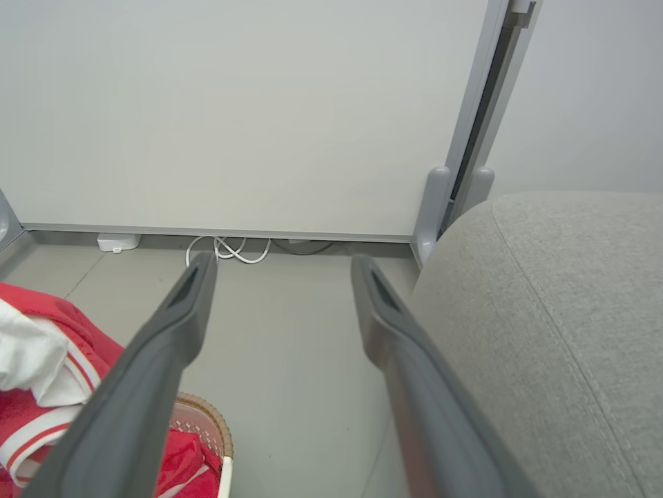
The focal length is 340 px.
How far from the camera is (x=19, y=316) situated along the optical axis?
167 mm

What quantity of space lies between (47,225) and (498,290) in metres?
0.915

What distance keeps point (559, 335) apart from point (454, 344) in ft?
0.317

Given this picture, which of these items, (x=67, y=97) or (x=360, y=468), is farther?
(x=67, y=97)

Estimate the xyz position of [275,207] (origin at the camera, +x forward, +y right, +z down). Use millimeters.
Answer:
(701, -118, -87)

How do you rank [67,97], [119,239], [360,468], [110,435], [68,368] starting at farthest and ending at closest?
[119,239] → [67,97] → [360,468] → [68,368] → [110,435]

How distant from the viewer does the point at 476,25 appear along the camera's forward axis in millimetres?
514

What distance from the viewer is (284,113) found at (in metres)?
0.581

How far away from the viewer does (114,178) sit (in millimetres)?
643

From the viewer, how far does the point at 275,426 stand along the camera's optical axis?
496mm

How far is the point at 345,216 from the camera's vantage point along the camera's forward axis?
2.364ft

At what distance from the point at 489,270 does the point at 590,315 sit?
8.6 centimetres

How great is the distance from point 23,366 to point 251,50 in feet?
1.708

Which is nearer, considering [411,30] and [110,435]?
[110,435]

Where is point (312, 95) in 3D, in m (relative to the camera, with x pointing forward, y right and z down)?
(0.564, -0.033, -0.258)

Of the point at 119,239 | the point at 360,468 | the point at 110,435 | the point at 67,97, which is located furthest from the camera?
the point at 119,239

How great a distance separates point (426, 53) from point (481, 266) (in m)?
0.380

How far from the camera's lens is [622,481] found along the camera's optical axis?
0.565ft

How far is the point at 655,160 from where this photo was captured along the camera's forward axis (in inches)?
25.52

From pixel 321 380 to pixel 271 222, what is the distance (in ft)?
1.115

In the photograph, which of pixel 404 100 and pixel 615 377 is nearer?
pixel 615 377

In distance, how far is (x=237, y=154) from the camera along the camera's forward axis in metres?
0.624

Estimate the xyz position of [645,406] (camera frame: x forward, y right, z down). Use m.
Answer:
(0.189, 0.165, 0.083)
